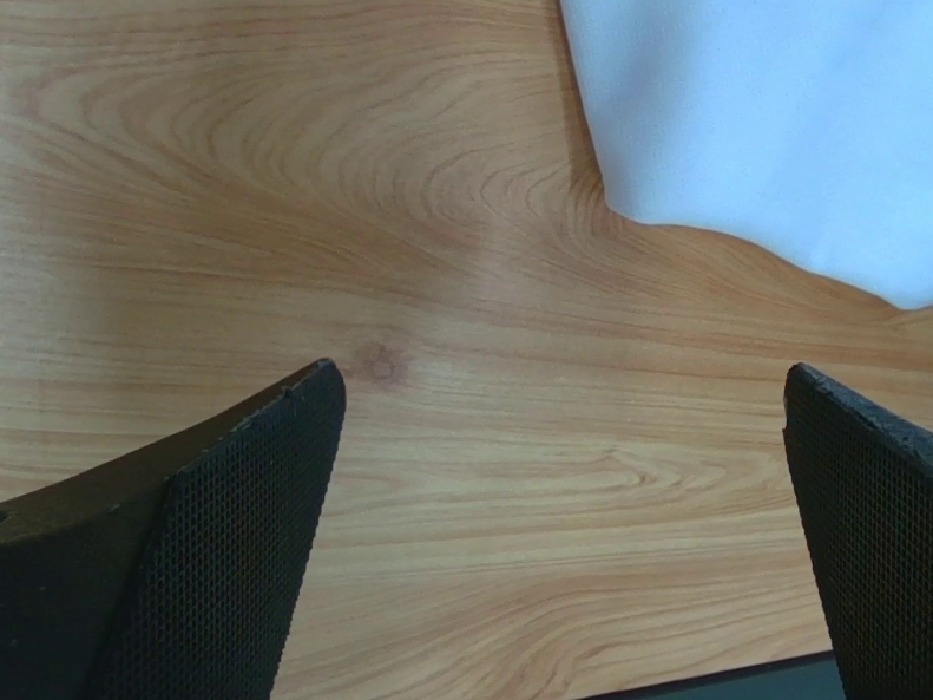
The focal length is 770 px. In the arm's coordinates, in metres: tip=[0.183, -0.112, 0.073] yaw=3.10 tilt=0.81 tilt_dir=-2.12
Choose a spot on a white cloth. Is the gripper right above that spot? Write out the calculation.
White cloth: pixel (928, 48)
Where the gripper would land: (445, 307)
Error right in the image ≈ 0.132 m
Error up in the image ≈ 0.073 m
Image right, in the arm's axes = (cos(yaw), sin(yaw)) = (cos(3.10), sin(3.10)) = (-0.999, 0.042)
Image up, in the arm's axes = (-sin(yaw), cos(yaw)) = (-0.042, -0.999)
Move = error right * image right + error up * image up = 0.132 * (-0.999, 0.042) + 0.073 * (-0.042, -0.999) = (-0.135, -0.067) m
New position = tip + move = (0.183, -0.112) + (-0.135, -0.067) = (0.048, -0.179) m
Distance to move = sqrt((-0.135)^2 + (-0.067)^2) = 0.151 m
Lined up (within 0.02 m)? 0.151 >= 0.02, so no
